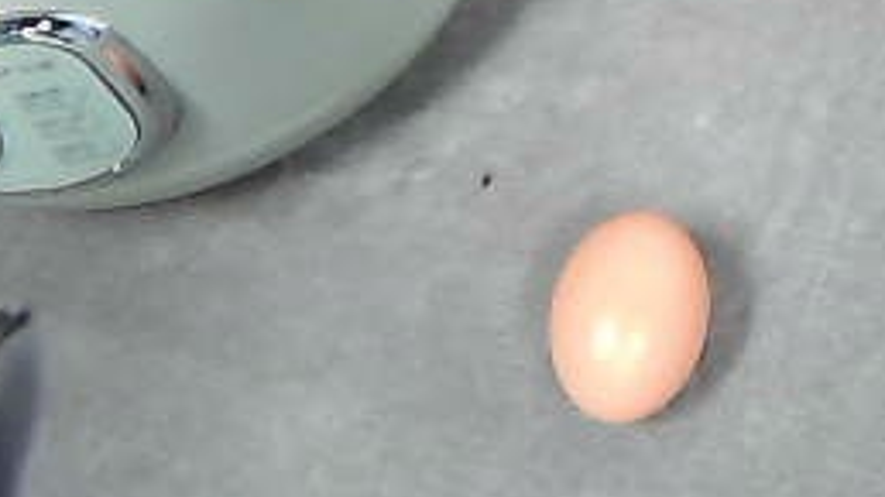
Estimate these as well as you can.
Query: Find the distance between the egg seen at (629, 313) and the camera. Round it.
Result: 16 inches
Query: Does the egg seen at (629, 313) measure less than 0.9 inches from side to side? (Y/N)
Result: N
